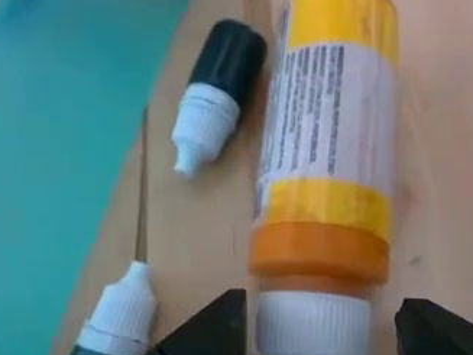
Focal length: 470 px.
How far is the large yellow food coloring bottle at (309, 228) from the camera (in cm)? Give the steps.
Physical span ≈ 3.1 cm
Edge pixels: (257, 225), (389, 234)
Span in pixels = √((389 − 257)² + (234 − 225)²) = 132 px
Depth = focal length × physical span ÷ span in pixels = 470 × 3.1 ÷ 132 = 11.0 cm
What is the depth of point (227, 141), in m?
0.147
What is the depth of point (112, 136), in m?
0.149
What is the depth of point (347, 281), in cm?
10.4
